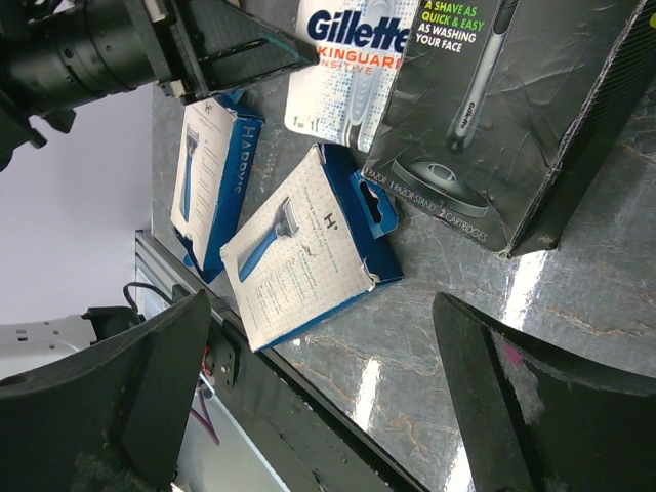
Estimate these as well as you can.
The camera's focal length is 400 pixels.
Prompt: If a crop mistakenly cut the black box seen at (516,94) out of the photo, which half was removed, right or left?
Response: right

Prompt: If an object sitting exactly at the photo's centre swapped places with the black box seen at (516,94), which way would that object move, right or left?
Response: right

